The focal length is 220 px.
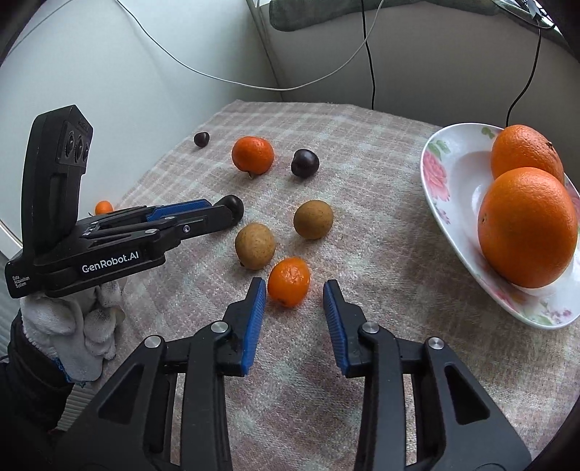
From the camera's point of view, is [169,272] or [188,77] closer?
[169,272]

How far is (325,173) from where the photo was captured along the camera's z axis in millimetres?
189

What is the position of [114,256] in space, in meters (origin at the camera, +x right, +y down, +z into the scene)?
(-0.088, 0.014, 0.084)

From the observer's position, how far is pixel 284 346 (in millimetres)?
112

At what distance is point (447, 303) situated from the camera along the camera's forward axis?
0.330ft

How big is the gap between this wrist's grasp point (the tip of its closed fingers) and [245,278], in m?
0.04

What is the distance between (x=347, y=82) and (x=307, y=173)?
285 millimetres

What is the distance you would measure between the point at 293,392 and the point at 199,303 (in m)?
0.09

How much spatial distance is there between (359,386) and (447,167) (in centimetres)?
15.4

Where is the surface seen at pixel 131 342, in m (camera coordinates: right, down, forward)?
(-0.133, 0.095, 0.132)

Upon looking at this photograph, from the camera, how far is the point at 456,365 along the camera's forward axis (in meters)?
0.05

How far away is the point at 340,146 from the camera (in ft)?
0.68

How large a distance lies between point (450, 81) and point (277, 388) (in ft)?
1.35

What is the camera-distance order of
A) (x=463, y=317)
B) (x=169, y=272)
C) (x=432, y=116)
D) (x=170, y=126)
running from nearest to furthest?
(x=463, y=317) < (x=169, y=272) < (x=432, y=116) < (x=170, y=126)

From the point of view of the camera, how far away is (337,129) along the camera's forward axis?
22.5 cm

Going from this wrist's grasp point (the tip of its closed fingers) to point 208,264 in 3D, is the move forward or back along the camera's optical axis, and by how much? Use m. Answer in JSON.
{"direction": "forward", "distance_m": 0.033}

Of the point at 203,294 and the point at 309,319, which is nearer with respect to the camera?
the point at 309,319

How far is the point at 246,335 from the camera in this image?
76 millimetres

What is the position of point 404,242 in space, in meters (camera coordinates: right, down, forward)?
(0.073, 0.009, 0.131)

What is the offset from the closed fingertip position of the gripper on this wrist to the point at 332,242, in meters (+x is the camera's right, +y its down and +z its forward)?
(0.026, -0.027, 0.018)

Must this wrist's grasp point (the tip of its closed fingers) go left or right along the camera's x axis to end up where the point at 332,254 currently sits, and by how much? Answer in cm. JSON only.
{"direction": "right", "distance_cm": 2.5}

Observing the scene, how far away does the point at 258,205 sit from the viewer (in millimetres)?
187

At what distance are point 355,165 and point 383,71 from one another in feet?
0.80

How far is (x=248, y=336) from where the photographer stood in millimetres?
77

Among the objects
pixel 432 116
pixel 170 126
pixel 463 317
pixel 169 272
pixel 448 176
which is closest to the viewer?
pixel 463 317

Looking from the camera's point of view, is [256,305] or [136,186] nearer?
[256,305]

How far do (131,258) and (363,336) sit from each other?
0.366ft
